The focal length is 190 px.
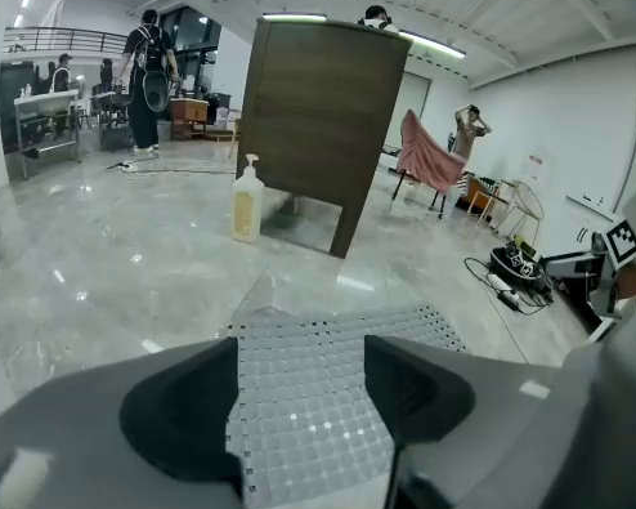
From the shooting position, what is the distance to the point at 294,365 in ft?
1.209

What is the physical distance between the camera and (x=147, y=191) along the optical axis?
2.817 feet

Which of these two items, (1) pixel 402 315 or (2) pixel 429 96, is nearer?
(1) pixel 402 315

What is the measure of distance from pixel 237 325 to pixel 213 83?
675.1 cm

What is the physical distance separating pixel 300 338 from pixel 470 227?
2.307 m

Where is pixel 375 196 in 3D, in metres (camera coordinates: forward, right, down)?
(1.777, 0.550, -0.551)

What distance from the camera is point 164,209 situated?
740 mm

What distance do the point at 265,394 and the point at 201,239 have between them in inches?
22.05

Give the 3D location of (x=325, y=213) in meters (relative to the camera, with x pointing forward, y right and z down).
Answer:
(1.096, 0.041, -0.236)

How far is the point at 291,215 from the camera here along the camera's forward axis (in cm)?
96.6

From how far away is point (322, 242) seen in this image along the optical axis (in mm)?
811

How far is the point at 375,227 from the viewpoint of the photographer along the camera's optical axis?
3.594 feet

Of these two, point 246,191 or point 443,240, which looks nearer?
point 246,191

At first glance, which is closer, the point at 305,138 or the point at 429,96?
the point at 305,138

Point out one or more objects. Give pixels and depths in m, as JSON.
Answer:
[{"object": "mat", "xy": [313, 407], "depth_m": 0.306}, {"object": "plastic bottle", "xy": [245, 201], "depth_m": 0.592}, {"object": "dark wooden cabinet", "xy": [321, 124], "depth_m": 0.509}]

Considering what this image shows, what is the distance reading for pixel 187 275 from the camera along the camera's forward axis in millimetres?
486

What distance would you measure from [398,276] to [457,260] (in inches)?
22.41

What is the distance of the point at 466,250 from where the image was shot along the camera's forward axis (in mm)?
1188
